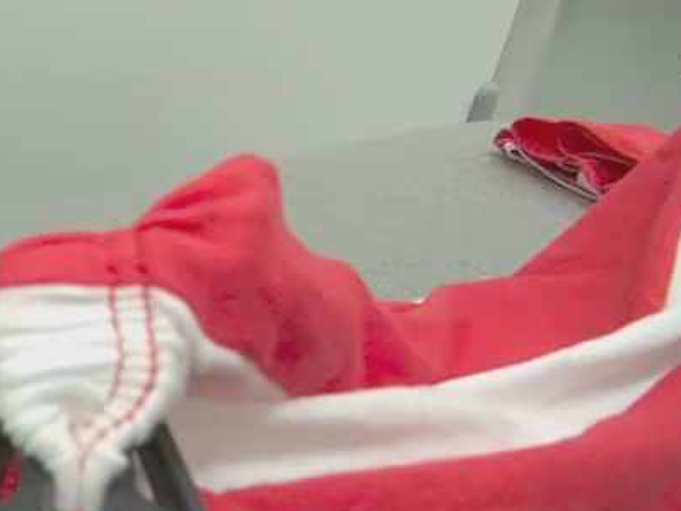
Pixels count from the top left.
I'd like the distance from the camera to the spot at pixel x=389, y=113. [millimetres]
The depth is 1130 millimetres.
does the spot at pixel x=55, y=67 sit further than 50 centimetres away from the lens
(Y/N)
Y.
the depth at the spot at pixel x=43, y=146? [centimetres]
Roughly 75.6 centimetres from the viewpoint.
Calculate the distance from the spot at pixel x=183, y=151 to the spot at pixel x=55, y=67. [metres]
Approximately 0.195 metres.
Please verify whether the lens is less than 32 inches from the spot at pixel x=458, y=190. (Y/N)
Y.
